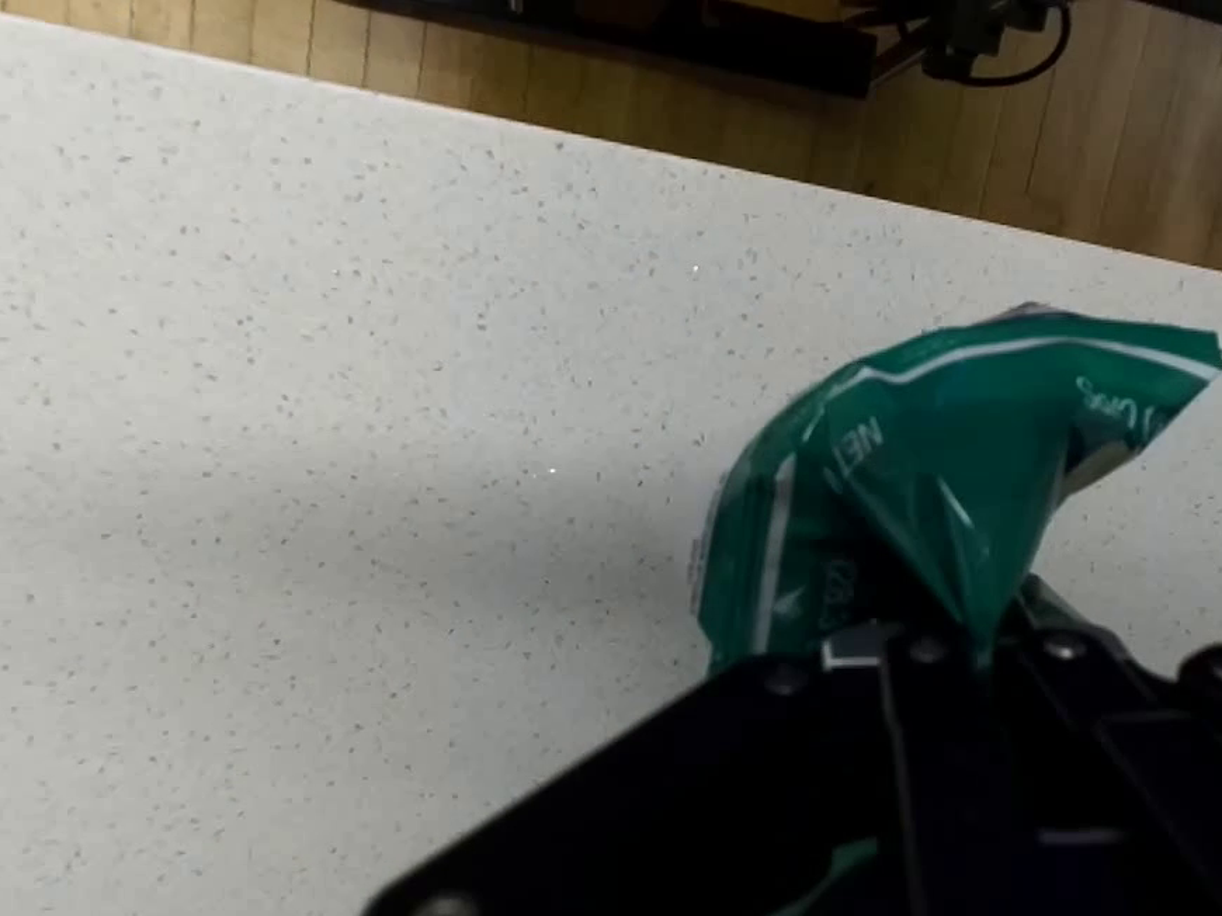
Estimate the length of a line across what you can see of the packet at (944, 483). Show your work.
True size: about 4.0 cm
Endpoints: (822, 381), (1033, 558)
Size in the image = sqrt((1033 - 822)^2 + (558 - 381)^2) = 275 px
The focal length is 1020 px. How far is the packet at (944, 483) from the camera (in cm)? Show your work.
Distance = focal length * true size / size in the image = 1020 * 4.0 / 275 = 14.8 cm
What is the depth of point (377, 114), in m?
0.378
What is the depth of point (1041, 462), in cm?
14.1
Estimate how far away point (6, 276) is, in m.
0.363
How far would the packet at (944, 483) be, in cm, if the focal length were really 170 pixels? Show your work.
Distance = focal length * true size / size in the image = 170 * 4.0 / 275 = 2.5 cm
